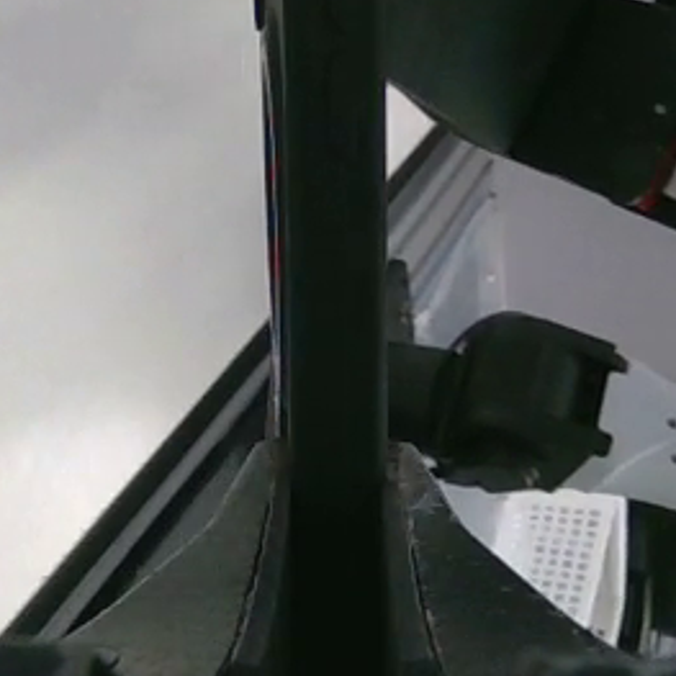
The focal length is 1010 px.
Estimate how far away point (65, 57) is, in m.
0.35
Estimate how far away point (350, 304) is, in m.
0.11
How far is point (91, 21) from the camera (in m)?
0.36
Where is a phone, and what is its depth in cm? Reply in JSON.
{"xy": [325, 176], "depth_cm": 10.9}
